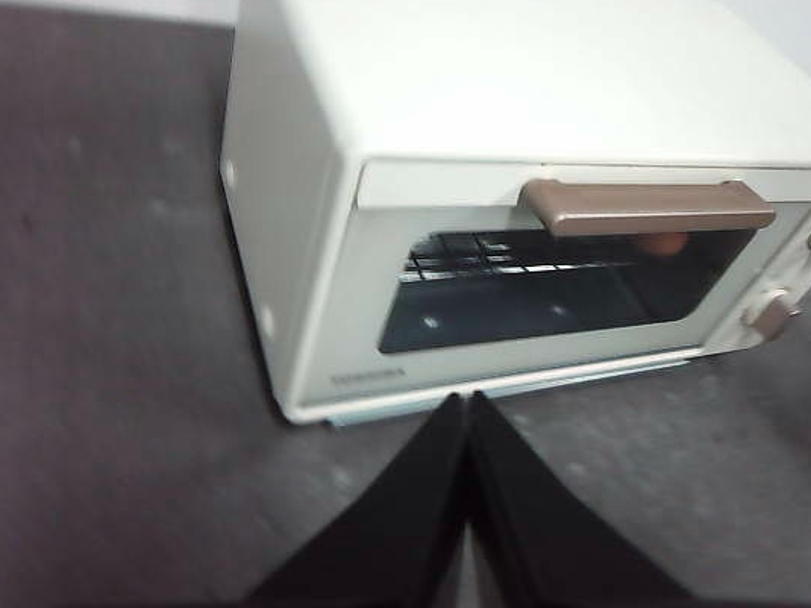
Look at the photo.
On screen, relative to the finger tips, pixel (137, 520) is lower.
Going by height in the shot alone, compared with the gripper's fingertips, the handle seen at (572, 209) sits higher.
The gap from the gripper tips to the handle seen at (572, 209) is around 17.3 cm.
